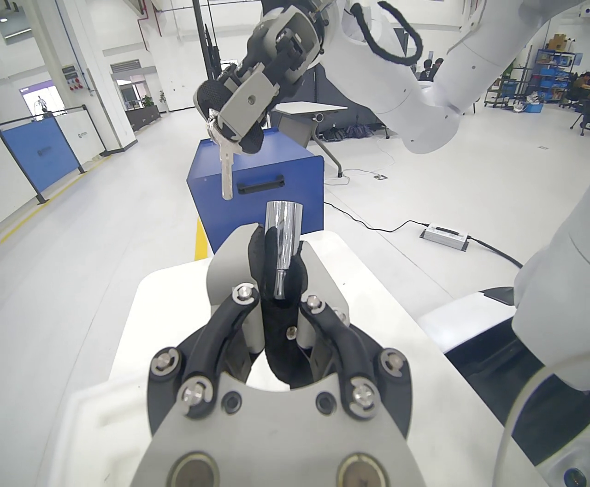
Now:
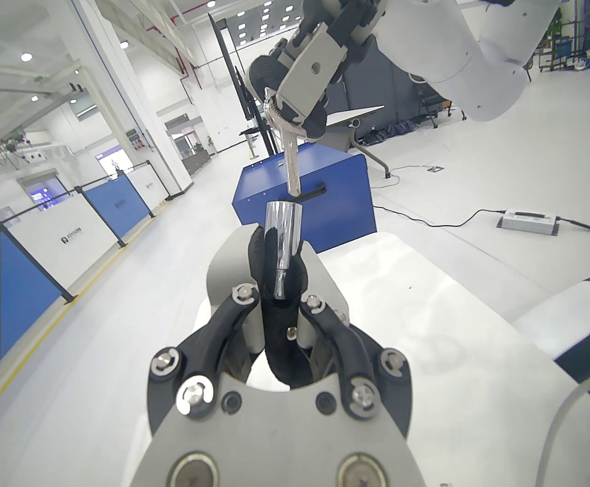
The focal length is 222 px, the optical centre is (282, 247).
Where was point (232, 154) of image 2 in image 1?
[186, 117]
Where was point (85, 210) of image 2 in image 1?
[0, 154]
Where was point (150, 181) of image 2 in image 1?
[84, 130]
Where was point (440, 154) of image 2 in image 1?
[387, 164]
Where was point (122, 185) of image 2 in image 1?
[49, 129]
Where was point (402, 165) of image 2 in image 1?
[353, 168]
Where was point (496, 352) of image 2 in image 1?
[402, 343]
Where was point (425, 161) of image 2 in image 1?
[373, 168]
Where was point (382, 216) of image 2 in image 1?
[330, 213]
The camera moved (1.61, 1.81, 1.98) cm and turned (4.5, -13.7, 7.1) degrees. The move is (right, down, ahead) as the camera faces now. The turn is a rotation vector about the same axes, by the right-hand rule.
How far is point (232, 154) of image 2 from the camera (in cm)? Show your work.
In image 1: (186, 117)
Lens distortion: small
Without the rotation = (186, 117) rotated by (-4.5, 13.7, -7.1) degrees = (234, 156)
Parallax in x = 234 - 232 = 2 px, too small to triangulate
Depth by eye ~ 723.9 cm
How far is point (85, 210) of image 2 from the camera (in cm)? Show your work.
In image 1: (0, 154)
Lens distortion: too large to triangulate
Depth by eye ~ 331.4 cm
